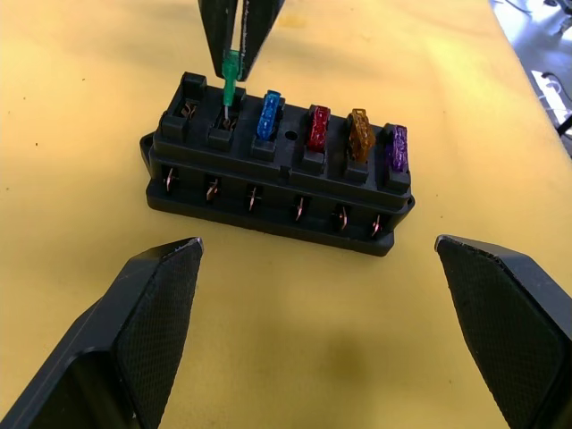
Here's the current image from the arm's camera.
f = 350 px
Measured from the camera, the green fuse at <231, 74> sits behind point <152, 297> by 4.3cm.
In this image, the depth of point <306, 331> is roughly 11.3cm.
When point <353, 409> and point <362, 247> are compared by camera distance, the farther is point <362, 247>.
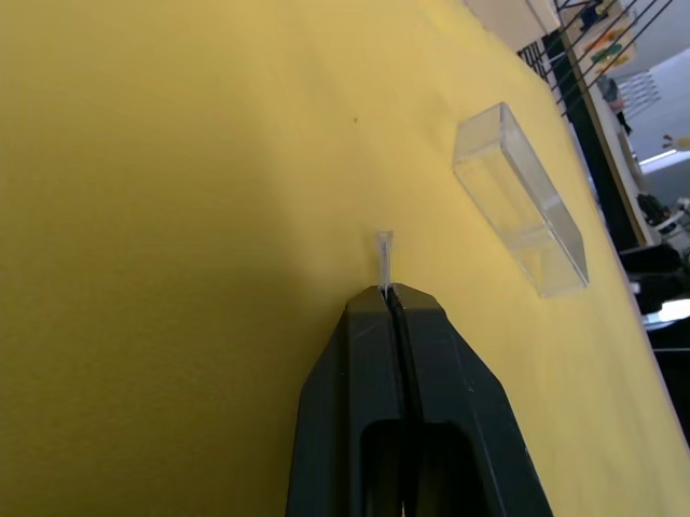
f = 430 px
Measured from the camera, point <504, 221> sits behind point <114, 122> by 10.9cm.
In this image, the depth of point <168, 427> is roughly 6.7cm.
When point <189, 131> and point <447, 169> are compared by camera distance, the farther is point <447, 169>.
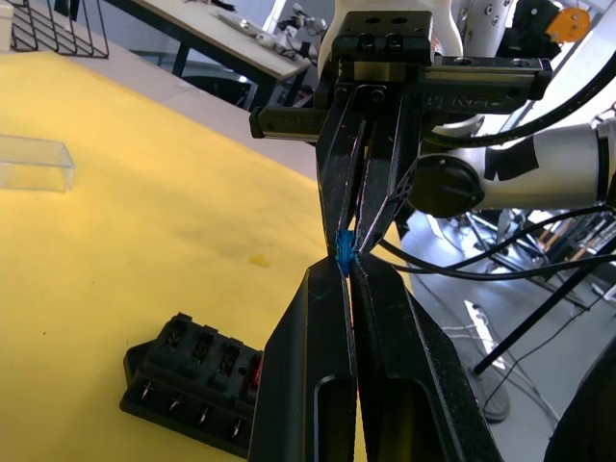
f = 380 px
In this image, the depth of point <543, 147> is roughly 29.8cm.
When point <65, 292> and point <222, 136> are compared by camera distance, the farther is point <222, 136>.
